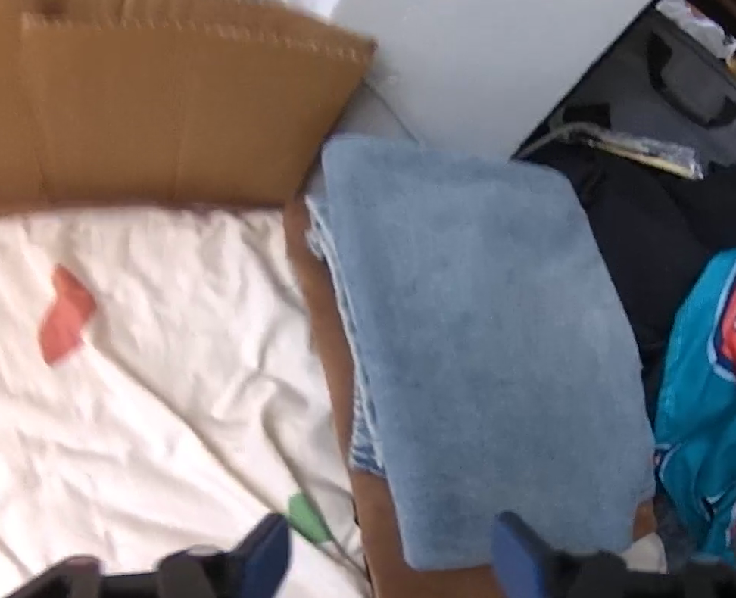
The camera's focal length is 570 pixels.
[request] What's the depth to point <298, 562> (meters)? Just the number.
[reply] 0.338
[request] Depth of point <213, 217> from the viewer (meters)? Just the number.
[reply] 0.446
[request] Would you say point <378, 583> or point <526, 217> is farther from the camera?
[reply] point <526, 217>
[request] Let me know the depth of point <571, 217>. Answer in meters. Just the number.
[reply] 0.432
